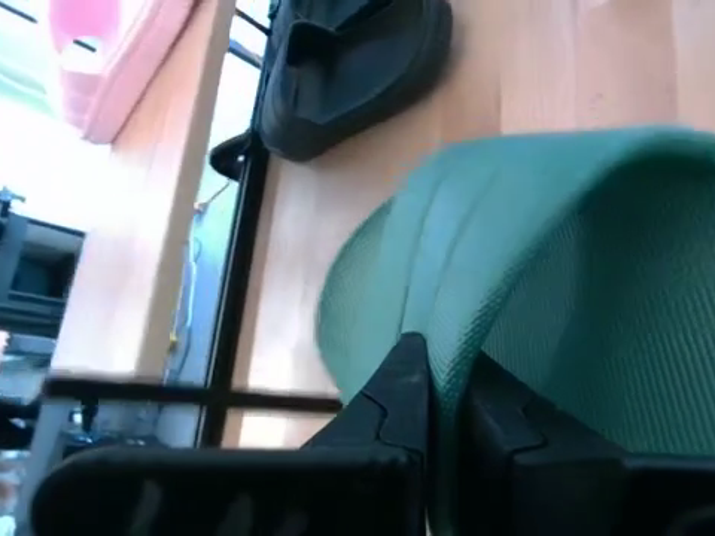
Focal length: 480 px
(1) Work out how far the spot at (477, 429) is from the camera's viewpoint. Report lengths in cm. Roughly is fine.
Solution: 7cm
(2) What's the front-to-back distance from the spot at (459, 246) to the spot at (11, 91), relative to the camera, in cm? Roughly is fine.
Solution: 321cm
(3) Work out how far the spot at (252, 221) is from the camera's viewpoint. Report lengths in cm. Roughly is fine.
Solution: 50cm
